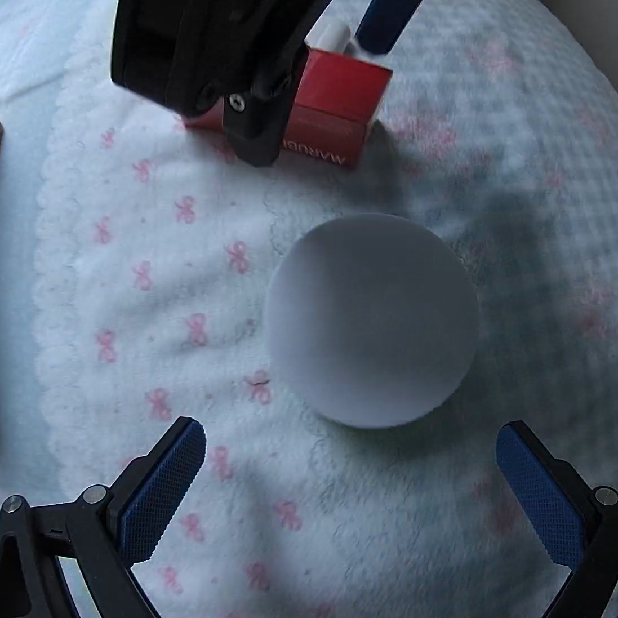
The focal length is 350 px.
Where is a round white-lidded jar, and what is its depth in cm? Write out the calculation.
Location: (373, 321)
Opposite edges: (292, 247), (452, 394)
Apparent span = √((452 - 292)² + (394 - 247)²) = 217 px
True span ≈ 6.4 cm
Depth = focal length · true span / apparent span = 350 · 6.4 / 217 = 10.3 cm
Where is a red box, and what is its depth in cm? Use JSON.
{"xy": [336, 100], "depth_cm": 12.1}
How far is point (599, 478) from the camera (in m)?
0.152
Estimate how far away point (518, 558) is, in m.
0.139
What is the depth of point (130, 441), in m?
0.126
